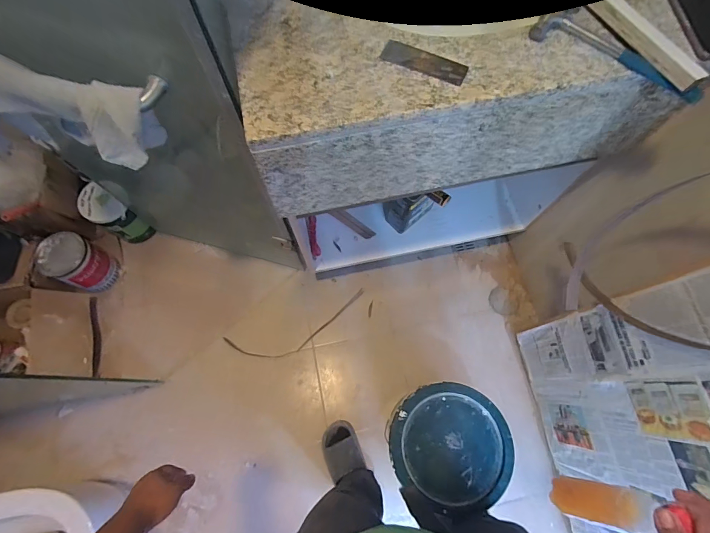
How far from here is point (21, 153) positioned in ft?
3.743

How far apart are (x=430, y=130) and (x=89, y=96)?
1.670 feet

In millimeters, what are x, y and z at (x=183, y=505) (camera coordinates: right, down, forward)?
(-548, 764, 1163)

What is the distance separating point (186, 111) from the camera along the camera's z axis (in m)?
1.242

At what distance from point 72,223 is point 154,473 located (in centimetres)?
116.7

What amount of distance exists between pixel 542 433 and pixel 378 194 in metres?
1.030

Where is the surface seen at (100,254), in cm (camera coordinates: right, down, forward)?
(-96.8, -4.5, 138.5)

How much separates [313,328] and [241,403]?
13.99 inches

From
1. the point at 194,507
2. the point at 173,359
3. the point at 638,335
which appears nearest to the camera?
the point at 638,335

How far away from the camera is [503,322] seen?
4.536 ft

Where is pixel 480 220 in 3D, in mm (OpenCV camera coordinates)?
(458, -167, 1329)

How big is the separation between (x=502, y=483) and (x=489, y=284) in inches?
27.93

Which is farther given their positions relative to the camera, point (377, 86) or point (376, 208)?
point (376, 208)

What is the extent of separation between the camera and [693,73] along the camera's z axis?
52.1 centimetres

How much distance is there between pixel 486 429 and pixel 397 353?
461 mm

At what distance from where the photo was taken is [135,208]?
1392mm

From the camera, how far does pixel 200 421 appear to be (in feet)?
4.078

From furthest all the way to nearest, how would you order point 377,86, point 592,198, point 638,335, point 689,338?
point 592,198 > point 638,335 > point 689,338 > point 377,86

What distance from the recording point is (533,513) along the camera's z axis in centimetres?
118.8

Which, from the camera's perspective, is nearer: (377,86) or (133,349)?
(377,86)

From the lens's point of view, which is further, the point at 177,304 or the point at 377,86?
the point at 177,304

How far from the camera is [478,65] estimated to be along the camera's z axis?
22.33 inches

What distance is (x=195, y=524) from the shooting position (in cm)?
114.7
